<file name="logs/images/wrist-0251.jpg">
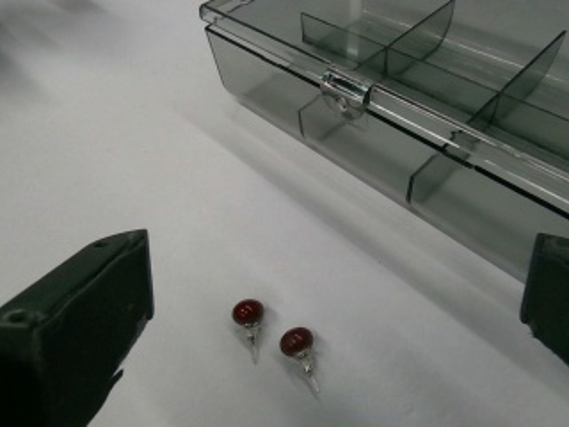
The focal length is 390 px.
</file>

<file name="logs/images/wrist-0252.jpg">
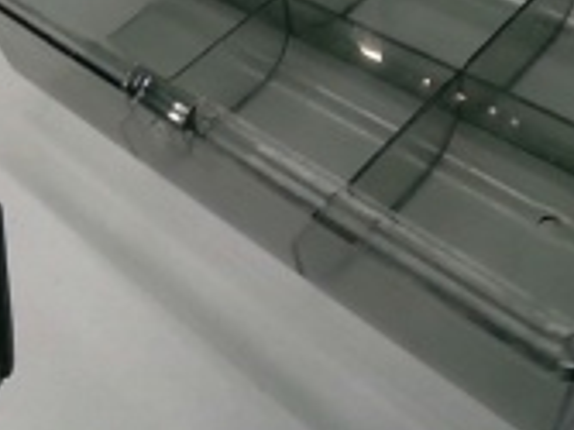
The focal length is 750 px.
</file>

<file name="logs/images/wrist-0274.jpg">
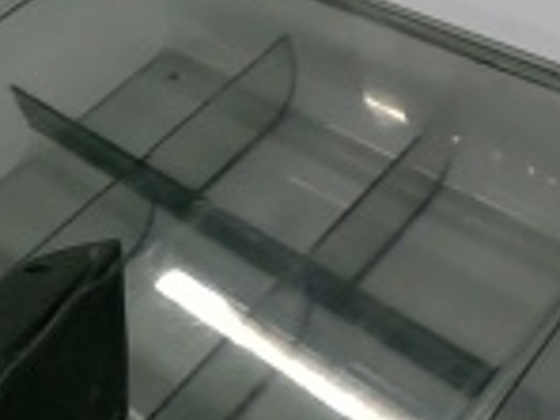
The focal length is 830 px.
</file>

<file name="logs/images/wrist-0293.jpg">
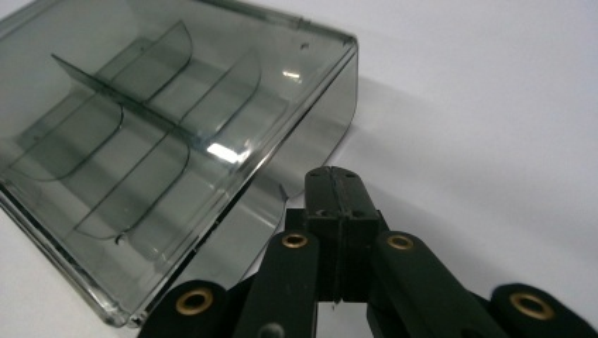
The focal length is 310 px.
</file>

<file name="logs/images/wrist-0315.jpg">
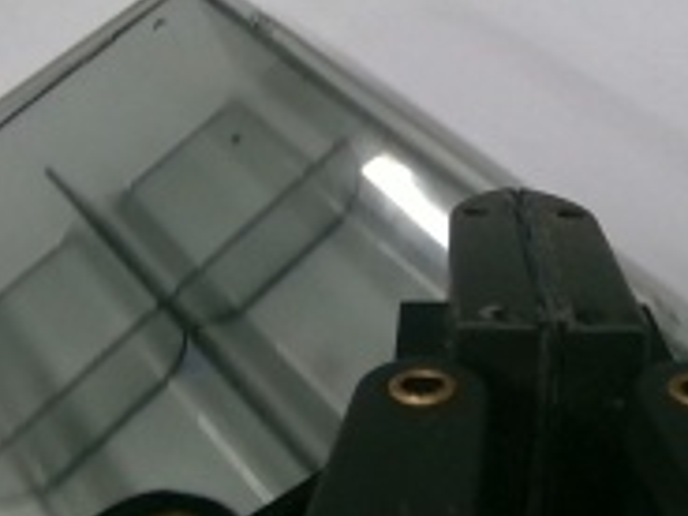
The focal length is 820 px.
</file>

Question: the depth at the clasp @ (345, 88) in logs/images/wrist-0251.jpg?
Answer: approx. 133 mm

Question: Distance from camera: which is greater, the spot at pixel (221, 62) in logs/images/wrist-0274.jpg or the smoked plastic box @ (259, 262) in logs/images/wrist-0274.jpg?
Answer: the spot at pixel (221, 62) in logs/images/wrist-0274.jpg

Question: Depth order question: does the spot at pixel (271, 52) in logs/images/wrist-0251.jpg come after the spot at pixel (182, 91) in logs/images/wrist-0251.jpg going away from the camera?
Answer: no

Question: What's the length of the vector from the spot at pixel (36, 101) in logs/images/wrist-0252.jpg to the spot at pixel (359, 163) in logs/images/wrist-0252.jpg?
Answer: approx. 106 mm

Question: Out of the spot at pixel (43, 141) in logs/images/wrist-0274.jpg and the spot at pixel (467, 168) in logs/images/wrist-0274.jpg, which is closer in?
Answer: the spot at pixel (467, 168) in logs/images/wrist-0274.jpg

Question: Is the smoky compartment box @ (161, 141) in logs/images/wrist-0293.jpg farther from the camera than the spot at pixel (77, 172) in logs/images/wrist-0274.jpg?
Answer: no

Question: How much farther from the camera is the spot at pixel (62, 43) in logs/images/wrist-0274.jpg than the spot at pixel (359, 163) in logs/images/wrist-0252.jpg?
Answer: 66 mm

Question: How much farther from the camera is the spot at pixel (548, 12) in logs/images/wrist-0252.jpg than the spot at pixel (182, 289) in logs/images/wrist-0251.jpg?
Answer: 50 mm

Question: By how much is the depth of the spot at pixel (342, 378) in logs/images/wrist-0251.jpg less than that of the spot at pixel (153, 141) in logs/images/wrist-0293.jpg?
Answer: 53 mm

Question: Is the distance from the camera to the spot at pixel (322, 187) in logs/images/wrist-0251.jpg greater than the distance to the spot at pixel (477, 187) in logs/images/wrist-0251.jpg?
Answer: yes

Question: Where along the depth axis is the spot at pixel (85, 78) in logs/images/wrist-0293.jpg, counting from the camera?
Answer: approx. 216 mm

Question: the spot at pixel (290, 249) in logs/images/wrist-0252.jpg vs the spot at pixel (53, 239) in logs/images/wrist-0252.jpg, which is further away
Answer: the spot at pixel (53, 239) in logs/images/wrist-0252.jpg

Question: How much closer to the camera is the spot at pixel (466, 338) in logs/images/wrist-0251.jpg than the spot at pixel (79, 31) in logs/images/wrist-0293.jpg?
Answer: 127 mm

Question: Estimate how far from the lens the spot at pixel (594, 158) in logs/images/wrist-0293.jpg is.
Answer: approx. 127 mm

